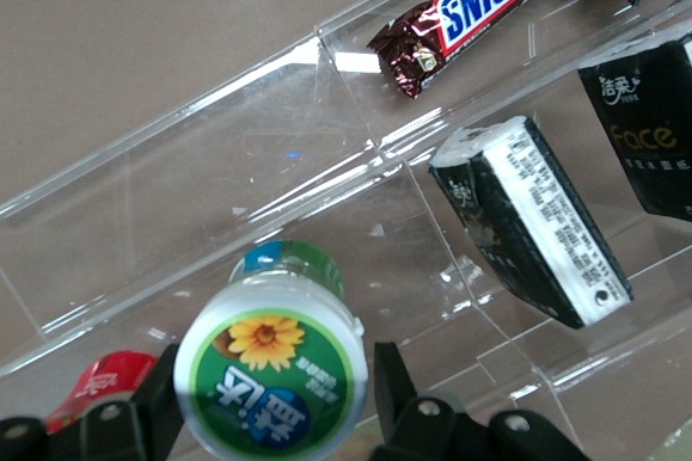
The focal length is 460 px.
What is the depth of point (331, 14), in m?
0.284
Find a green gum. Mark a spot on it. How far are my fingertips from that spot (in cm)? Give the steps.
Where the fingertips would meet: at (285, 358), depth ~ 15.5 cm
Green gum: at (271, 380), depth ~ 12.7 cm
Forward = object depth - fingertip depth = 12.7 - 15.5 = -2.8 cm
Right of the fingertips ~ -0.2 cm
Down from the fingertips ~ -0.3 cm
Straight-line distance = sqrt(forward**2 + right**2 + down**2) = sqrt((-2.8)**2 + (-0.2)**2 + (-0.3)**2) = 2.8 cm
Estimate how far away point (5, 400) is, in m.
0.305
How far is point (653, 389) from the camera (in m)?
0.304
